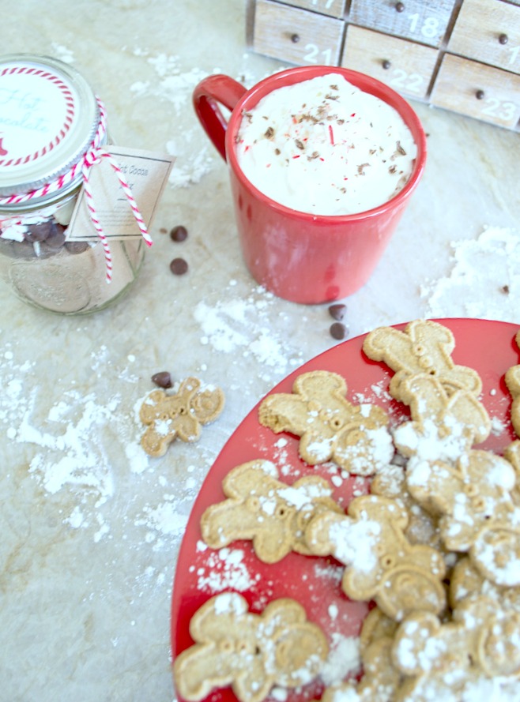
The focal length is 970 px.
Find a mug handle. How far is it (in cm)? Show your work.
Location: (212, 107)
Endpoints: (219, 73), (224, 159)
Size in pixels = sqrt((224 - 219)**2 + (159 - 73)**2) = 86 px
Real size ~ 4.1 cm
Distance from the camera = focal length * real size / size in pixels = 970 * 4.1 / 86 = 46.2 cm
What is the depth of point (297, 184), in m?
0.42
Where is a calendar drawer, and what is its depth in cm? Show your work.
Location: (390, 60)
Endpoints: (346, 42), (431, 77)
Size in pixels = sqrt((431 - 346)**2 + (77 - 42)**2) = 92 px
Real size ~ 5.2 cm
Distance from the camera = focal length * real size / size in pixels = 970 * 5.2 / 92 = 54.8 cm
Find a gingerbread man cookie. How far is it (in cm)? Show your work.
Location: (381, 557)
Endpoints: (324, 512), (442, 607)
Size in pixels = sqrt((442 - 324)**2 + (607 - 512)**2) = 151 px
Real size ~ 5.5 cm
Distance from the camera = focal length * real size / size in pixels = 970 * 5.5 / 151 = 35.3 cm
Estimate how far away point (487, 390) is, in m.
0.39
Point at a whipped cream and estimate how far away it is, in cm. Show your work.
Location: (325, 147)
Endpoints: (238, 136), (413, 159)
Size in pixels = sqrt((413 - 238)**2 + (159 - 136)**2) = 177 px
Real size ~ 7.9 cm
Distance from the camera = focal length * real size / size in pixels = 970 * 7.9 / 177 = 43.3 cm
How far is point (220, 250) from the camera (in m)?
0.53
